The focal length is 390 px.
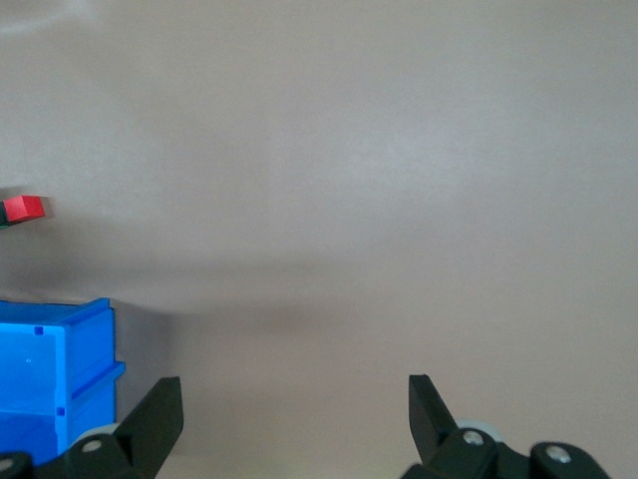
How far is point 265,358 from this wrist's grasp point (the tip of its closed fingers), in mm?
538

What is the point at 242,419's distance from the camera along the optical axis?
68.8 centimetres

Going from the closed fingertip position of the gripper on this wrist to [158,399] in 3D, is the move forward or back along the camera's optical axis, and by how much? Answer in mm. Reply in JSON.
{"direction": "back", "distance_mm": 28}

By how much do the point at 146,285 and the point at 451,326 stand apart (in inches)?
20.93

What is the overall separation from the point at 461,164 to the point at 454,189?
0.041 metres

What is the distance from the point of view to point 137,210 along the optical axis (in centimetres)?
66.4

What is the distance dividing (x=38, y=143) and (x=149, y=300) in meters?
0.334

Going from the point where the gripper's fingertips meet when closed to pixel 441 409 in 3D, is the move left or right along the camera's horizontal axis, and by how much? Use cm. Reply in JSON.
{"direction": "right", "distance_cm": 4.8}

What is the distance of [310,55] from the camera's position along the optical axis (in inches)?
24.39

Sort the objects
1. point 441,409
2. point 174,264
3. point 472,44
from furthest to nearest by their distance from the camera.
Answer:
point 174,264 → point 472,44 → point 441,409

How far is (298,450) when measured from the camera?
0.686 meters

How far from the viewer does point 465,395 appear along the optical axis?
0.657 meters

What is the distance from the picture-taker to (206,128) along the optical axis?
642 millimetres

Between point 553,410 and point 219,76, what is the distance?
2.602ft

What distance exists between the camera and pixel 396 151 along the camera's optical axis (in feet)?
2.052

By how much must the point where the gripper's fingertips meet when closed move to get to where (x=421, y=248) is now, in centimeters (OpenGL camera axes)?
(17.5, 4.7, -47.4)

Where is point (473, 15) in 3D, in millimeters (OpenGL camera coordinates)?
(237, 353, -598)

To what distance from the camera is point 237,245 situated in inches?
25.91

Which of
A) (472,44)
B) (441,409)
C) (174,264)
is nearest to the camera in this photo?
(441,409)

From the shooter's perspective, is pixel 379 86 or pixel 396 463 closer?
pixel 379 86

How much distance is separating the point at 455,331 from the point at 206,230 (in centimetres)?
45.5

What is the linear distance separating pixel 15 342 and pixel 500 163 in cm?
90.1

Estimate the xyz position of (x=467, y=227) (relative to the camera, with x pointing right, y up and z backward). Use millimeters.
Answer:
(238, 23, -630)

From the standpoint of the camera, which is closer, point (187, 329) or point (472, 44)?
point (472, 44)

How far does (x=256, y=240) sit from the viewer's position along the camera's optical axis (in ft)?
2.149

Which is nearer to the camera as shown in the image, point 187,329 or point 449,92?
point 449,92

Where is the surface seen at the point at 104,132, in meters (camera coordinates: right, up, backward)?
(-0.372, 0.186, -0.655)
